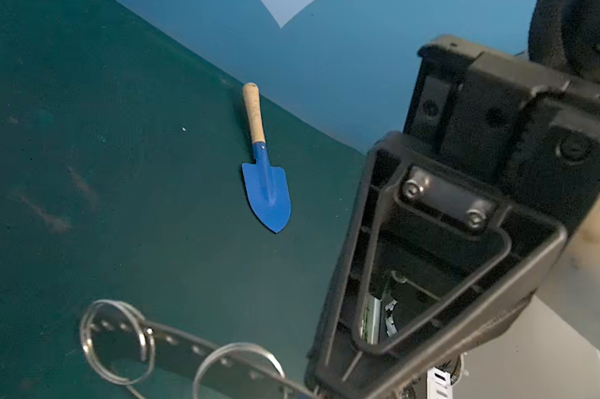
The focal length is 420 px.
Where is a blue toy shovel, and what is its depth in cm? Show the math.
Pixel: (265, 179)
Opposite edges: (246, 84), (275, 232)
Size in pixels = sqrt((275 - 246)^2 + (232 - 84)^2) = 151 px
Actual size ≈ 20.9 cm
Depth = focal length * actual size / size in pixels = 420 * 20.9 / 151 = 58.1 cm
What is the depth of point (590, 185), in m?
0.121
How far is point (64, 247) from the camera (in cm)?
37.7
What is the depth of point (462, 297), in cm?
12.1
